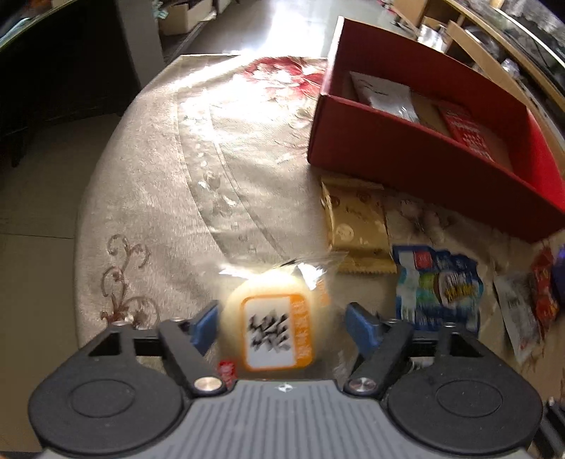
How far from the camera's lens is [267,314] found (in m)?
0.124

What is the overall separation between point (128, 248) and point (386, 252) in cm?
17.6

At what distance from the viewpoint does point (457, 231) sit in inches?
7.49

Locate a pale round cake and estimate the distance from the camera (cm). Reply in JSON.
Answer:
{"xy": [275, 318], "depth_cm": 12.4}

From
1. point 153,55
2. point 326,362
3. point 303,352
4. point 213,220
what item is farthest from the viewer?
point 153,55

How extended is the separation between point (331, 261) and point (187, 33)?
769 mm

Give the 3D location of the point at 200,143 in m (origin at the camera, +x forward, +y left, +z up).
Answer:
(0.195, 0.069, 0.084)

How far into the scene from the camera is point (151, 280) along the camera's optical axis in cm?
15.5

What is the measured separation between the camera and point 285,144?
20.1cm

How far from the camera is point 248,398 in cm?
5.6

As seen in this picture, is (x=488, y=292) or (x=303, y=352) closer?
(x=303, y=352)

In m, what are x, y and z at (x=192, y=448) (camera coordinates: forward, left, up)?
(0.037, 0.018, -0.039)

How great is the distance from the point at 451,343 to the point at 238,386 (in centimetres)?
7.6

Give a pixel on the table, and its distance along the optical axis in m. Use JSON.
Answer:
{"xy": [159, 212], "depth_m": 0.172}

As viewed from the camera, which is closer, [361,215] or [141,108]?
[361,215]

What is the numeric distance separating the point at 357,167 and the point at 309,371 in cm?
14.4

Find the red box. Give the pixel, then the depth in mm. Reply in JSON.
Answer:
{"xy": [424, 155], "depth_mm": 152}

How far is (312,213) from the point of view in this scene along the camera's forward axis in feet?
0.597

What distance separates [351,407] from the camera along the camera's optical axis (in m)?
0.052

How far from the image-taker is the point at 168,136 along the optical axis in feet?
0.641
